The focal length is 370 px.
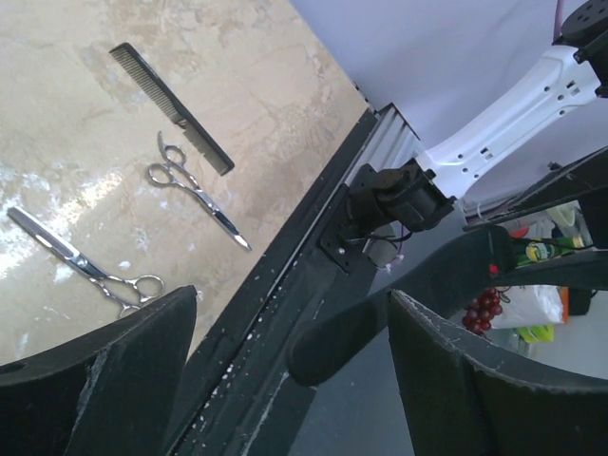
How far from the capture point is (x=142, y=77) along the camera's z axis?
0.42 metres

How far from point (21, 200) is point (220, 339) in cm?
22.4

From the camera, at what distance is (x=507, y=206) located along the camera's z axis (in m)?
0.24

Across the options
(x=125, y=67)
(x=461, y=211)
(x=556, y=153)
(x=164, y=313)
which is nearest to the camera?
(x=164, y=313)

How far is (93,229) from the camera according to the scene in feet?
1.13

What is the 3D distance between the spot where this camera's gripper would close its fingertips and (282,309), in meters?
0.31

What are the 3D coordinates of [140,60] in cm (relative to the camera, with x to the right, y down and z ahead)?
(-19.6, -19.6, 42.2)

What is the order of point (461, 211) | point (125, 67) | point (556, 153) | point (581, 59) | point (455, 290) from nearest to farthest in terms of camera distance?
point (455, 290)
point (581, 59)
point (125, 67)
point (556, 153)
point (461, 211)

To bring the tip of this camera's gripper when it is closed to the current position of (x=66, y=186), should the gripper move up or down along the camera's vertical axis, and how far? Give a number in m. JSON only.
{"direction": "up", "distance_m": 0.066}

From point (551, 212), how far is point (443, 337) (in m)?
0.80

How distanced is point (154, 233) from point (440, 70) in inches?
22.20

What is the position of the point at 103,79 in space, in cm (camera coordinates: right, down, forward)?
(-22.1, -16.2, 39.0)

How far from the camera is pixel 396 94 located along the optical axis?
72.6 cm

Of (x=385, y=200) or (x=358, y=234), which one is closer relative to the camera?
(x=385, y=200)

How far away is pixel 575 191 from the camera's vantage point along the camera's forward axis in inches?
8.02

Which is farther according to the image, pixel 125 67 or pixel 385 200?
pixel 385 200

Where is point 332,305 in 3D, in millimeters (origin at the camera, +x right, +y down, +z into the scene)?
(31, 100, 498)

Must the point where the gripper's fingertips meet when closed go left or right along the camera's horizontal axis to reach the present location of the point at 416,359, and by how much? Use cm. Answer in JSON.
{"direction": "right", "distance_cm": 3.8}

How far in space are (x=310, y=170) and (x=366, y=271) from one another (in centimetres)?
17.3

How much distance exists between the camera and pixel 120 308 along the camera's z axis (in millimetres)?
342

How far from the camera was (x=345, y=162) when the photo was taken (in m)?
0.61

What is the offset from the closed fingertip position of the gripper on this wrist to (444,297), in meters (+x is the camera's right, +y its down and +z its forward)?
(0.076, 0.010, 0.040)

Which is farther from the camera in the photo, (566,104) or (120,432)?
(566,104)

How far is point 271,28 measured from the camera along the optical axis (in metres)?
0.59

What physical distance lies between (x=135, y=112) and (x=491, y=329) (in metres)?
0.72

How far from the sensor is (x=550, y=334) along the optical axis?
766 mm

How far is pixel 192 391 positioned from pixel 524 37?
67.9cm
